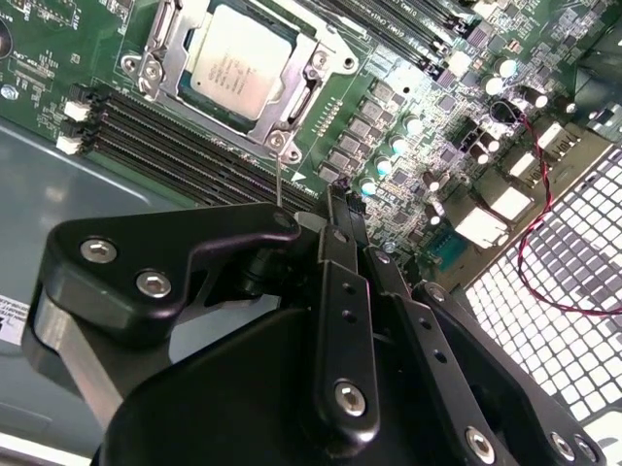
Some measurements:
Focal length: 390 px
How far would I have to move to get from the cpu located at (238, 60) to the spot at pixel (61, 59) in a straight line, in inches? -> I get 3.6 inches.
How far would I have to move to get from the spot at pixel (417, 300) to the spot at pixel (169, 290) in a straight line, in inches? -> I get 2.9 inches.
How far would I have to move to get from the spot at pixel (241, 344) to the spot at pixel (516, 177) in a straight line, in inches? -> I get 7.3 inches.
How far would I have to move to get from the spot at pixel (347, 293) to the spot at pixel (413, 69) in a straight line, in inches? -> I get 5.6 inches.
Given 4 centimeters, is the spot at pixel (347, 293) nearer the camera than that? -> No
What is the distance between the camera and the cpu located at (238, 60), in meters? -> That's 0.182 meters.
